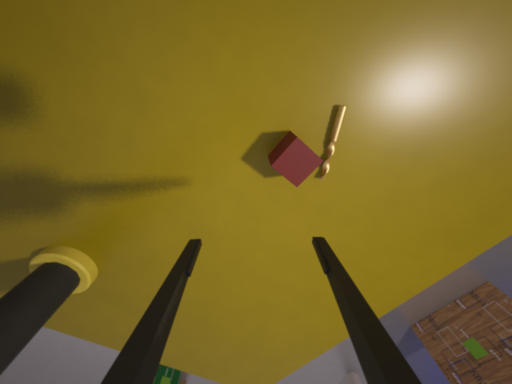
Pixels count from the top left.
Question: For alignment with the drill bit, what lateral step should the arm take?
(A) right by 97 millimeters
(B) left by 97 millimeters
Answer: (A) right by 97 millimeters

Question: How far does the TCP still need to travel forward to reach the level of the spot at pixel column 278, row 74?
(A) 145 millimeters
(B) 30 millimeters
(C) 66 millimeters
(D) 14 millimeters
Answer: (A) 145 millimeters

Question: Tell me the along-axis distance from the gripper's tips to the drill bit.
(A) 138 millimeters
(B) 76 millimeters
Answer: (A) 138 millimeters

